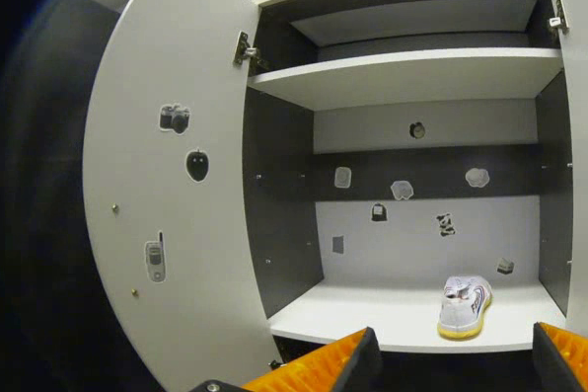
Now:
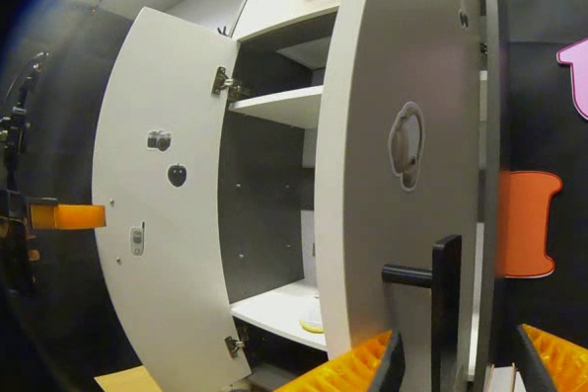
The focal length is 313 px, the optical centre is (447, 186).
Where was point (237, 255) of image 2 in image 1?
[264, 260]
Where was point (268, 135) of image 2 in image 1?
[284, 117]
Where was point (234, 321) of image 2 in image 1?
[275, 341]
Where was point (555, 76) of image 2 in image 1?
hidden
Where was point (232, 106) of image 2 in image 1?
[253, 79]
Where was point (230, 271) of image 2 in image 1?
[261, 278]
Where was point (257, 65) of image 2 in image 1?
[276, 36]
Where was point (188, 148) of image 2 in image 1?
[208, 130]
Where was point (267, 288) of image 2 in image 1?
[295, 295]
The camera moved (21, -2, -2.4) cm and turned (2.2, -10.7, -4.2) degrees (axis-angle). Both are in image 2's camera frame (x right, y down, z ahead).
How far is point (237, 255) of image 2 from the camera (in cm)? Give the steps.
In image 1: (264, 260)
Lens distortion: too large to triangulate
Depth by eye ~ 55.2 cm
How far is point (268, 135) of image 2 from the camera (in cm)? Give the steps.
In image 1: (284, 117)
Lens distortion: too large to triangulate
Depth by eye ~ 63.9 cm
